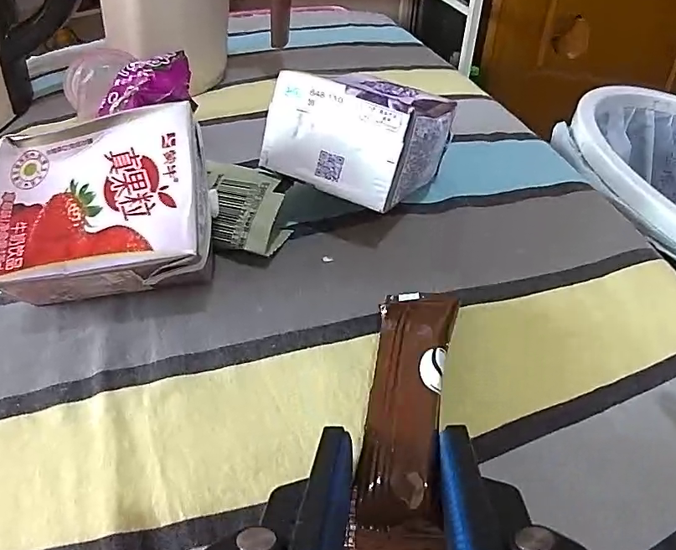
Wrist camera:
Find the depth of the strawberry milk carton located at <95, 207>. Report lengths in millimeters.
141 mm.
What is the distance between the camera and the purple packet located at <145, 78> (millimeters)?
Looks like 208 mm.
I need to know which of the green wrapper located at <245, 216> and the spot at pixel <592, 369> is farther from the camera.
Farther: the green wrapper located at <245, 216>
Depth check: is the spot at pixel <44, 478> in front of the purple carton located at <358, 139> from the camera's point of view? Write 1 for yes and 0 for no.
1
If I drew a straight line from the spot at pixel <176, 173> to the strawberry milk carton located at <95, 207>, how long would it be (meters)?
Estimated: 0.027 m.
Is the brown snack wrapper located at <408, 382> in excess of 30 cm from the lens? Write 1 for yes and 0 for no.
0
